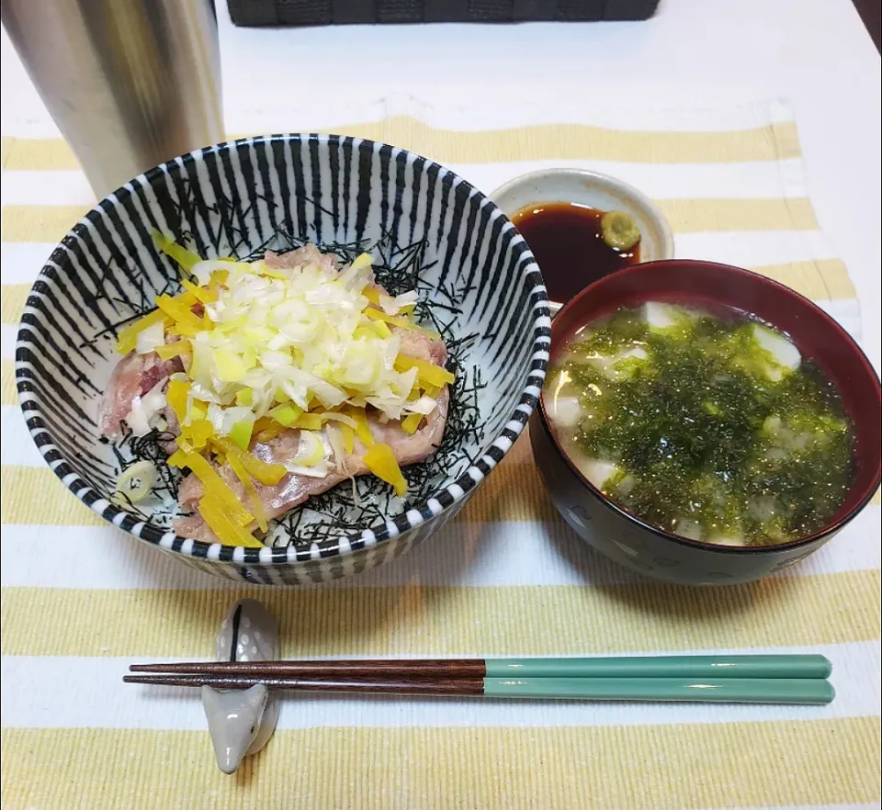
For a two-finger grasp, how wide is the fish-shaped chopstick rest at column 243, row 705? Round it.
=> 2 centimeters
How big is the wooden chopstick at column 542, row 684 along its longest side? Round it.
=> 22 centimeters
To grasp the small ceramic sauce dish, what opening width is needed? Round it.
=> 7 centimeters
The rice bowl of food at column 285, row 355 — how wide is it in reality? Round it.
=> 17 centimeters
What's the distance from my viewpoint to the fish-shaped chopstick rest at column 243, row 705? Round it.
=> 31 centimeters
